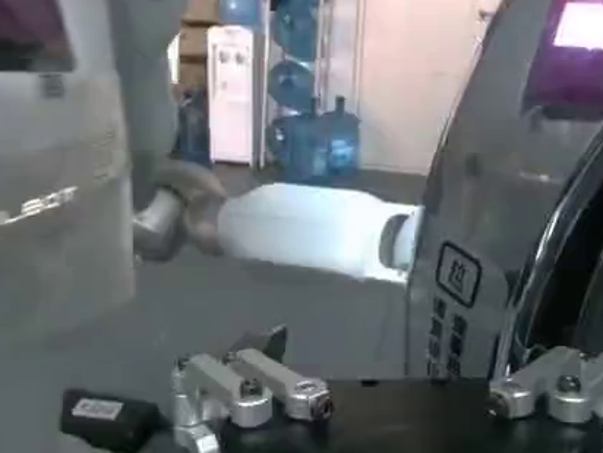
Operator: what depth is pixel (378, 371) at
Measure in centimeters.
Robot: 111.7
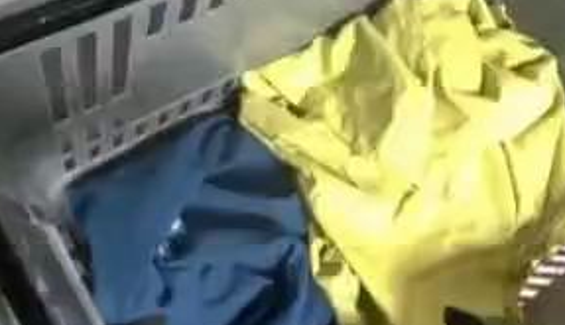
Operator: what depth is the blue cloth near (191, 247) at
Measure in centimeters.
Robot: 39.0
